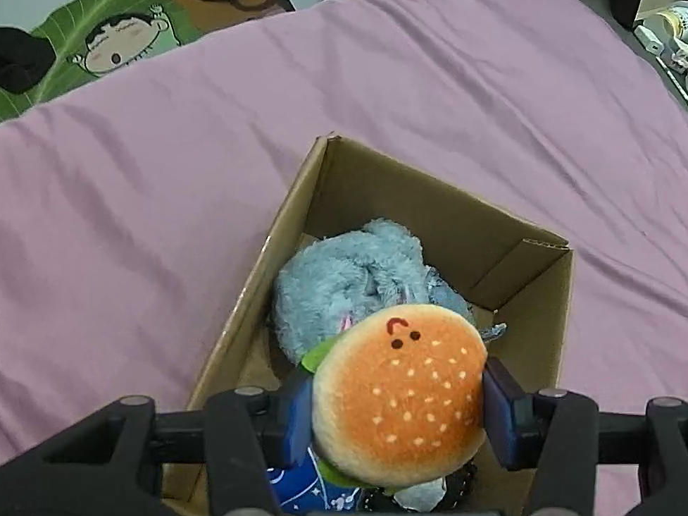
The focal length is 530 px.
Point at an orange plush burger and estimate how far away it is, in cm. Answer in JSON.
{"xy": [400, 397], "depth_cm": 11.9}
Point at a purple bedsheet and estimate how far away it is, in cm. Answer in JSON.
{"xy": [443, 70], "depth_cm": 44.2}
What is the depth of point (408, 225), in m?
0.292
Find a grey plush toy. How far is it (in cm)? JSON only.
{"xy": [352, 278], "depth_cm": 25.3}
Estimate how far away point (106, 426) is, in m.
0.081
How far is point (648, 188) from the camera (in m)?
0.473
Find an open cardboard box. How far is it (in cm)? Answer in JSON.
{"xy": [336, 190], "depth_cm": 28.4}
